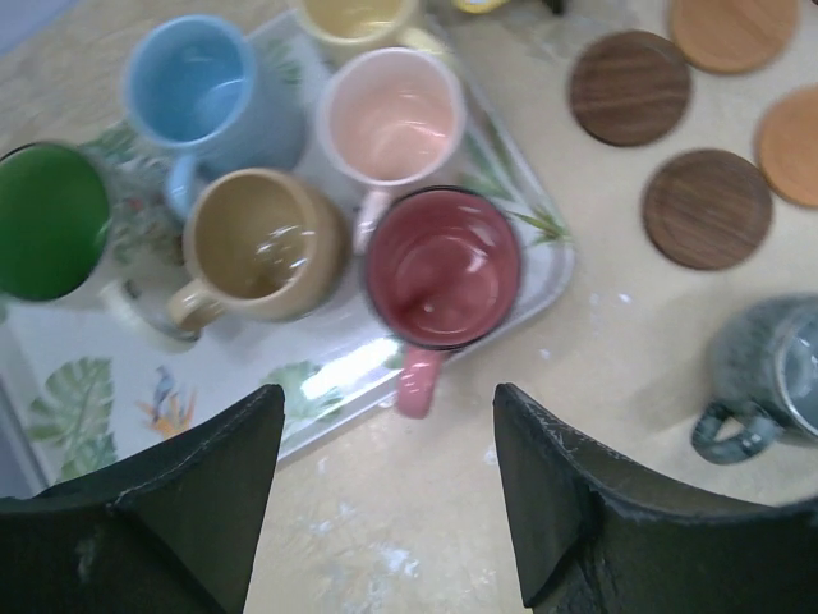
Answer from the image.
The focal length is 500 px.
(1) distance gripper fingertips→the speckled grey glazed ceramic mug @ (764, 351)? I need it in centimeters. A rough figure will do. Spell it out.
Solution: twenty-five centimetres
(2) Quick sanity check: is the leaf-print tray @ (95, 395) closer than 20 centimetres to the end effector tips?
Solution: nope
